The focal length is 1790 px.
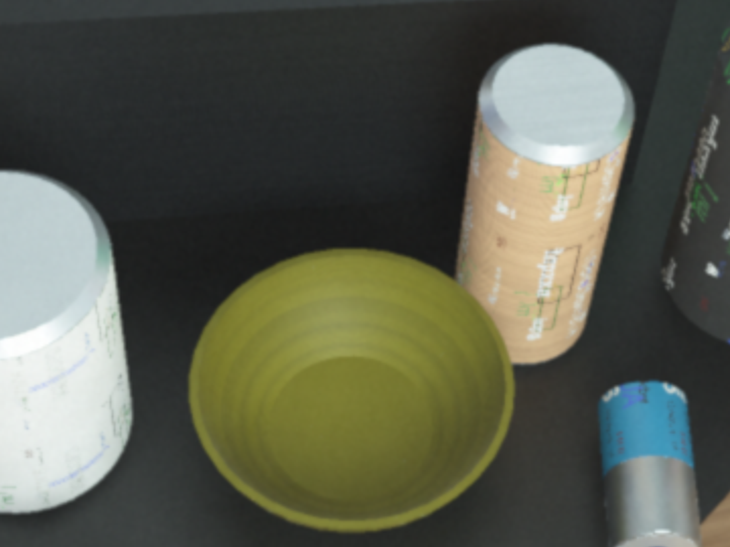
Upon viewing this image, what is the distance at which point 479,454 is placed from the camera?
2.114 ft

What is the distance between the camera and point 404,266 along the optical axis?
68.0cm

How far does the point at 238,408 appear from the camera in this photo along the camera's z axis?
2.195ft

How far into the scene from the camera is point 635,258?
72.8 centimetres

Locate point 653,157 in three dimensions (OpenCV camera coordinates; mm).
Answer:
(123, -49, 759)

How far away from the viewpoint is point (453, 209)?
73.9 centimetres

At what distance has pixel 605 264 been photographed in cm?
72.6

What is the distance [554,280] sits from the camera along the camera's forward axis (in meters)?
0.647

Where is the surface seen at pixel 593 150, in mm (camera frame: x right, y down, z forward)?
(75, -40, 591)

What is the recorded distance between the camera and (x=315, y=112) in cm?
68.7

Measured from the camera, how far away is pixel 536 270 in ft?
2.102
